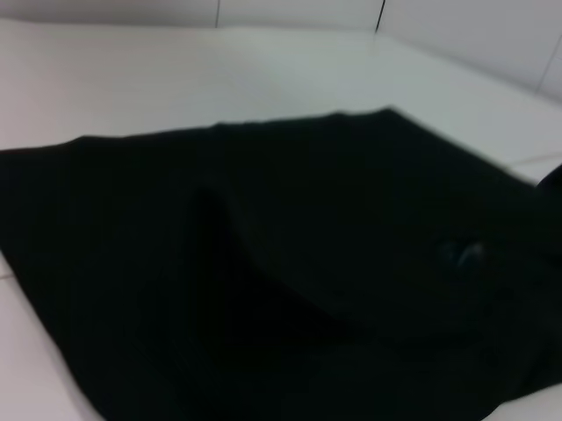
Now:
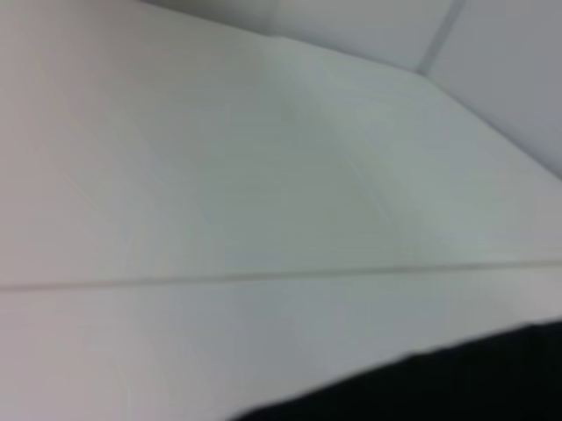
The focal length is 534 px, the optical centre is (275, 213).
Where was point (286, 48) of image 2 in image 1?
[240, 38]
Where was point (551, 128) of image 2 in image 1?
[510, 52]
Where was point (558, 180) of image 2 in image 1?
[530, 99]
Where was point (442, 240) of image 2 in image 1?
[420, 170]
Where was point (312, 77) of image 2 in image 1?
[270, 57]
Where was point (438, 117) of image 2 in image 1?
[401, 68]
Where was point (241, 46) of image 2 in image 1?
[195, 44]
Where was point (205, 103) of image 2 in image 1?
[170, 98]
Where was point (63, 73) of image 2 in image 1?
[30, 97]
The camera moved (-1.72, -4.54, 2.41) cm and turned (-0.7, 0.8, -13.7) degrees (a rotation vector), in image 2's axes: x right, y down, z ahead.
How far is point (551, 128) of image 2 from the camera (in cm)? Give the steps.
Match in image 1: (510, 52)
Lens distortion: small
Corrected for the turn = (510, 52) rotated by (0.7, -0.8, 13.7) degrees = (534, 105)
Shift in y = 105 - 128 = -23 px
Pixels from centre = 105 - 213 = -108 px
Depth = (focal length × move down - pixels from centre × move ahead) / shift = (534 × (-4.54) - (-108) × 2.41) / (-23) = (-2424.36 - (-260.28)) / (-23) = -2164.08 / (-23) = 94.1 cm
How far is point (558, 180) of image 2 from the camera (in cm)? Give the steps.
Match in image 1: (530, 99)
Lens distortion: small
Corrected for the turn = (530, 99) rotated by (0.7, -0.8, 13.7) degrees = (542, 156)
Shift in y = 156 - 180 = -24 px
Pixels from centre = 156 - 213 = -57 px
Depth = (focal length × move down - pixels from centre × move ahead) / shift = (534 × (-4.54) - (-57) × 2.41) / (-24) = (-2424.36 - (-137.37)) / (-24) = -2286.99 / (-24) = 95.3 cm
